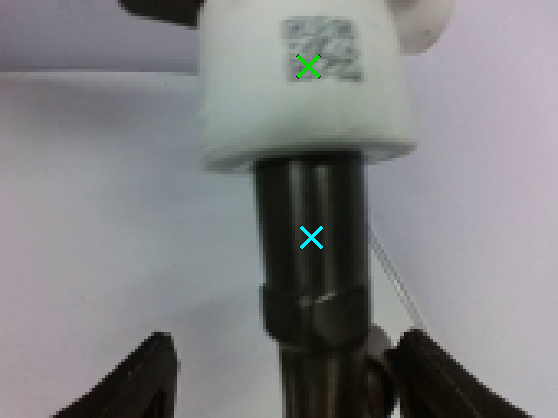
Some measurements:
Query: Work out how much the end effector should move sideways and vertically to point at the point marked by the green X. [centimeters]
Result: It needs 0.1 cm right and 8.1 cm up.
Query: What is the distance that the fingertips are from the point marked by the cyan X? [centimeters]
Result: Estimated at 6.1 cm.
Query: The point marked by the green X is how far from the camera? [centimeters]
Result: The point marked by the green X sits about 4.3 cm away.
